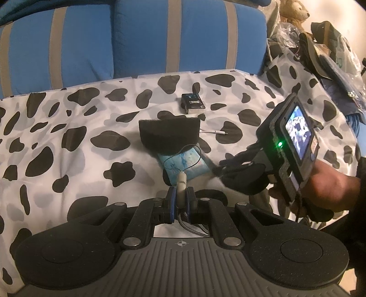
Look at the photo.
(1) Checking: how far is the spot at (109, 154) from my camera right now, in centimeters? Roughly is fine. Digits only.
Solution: 32
(2) Could you estimate how far the spot at (187, 84) is from the camera, in centimeters? Roughly is fine. Digits only.
Solution: 52
(3) How big is the depth gap between the spot at (60, 199) and the spot at (296, 153), in centimeters? Roughly is fine. Digits only.
Solution: 8
(4) What's the spatial distance between the spot at (109, 154) and the spot at (267, 171), in centimeters? Roughly is fine. Digits only.
Solution: 28
